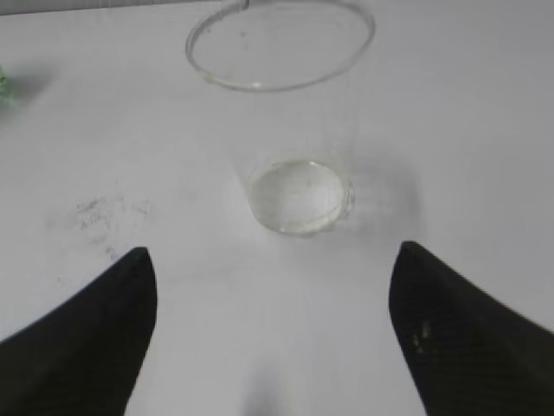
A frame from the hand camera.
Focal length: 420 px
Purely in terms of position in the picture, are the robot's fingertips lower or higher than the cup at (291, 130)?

lower

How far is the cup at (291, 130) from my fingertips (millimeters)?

65

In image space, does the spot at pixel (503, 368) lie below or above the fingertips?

below

